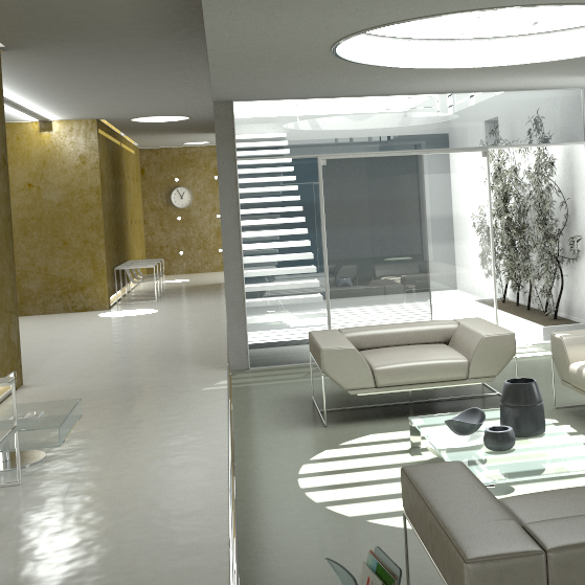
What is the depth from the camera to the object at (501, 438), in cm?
517.2
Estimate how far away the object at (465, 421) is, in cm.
553.4
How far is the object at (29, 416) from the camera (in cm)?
618.6
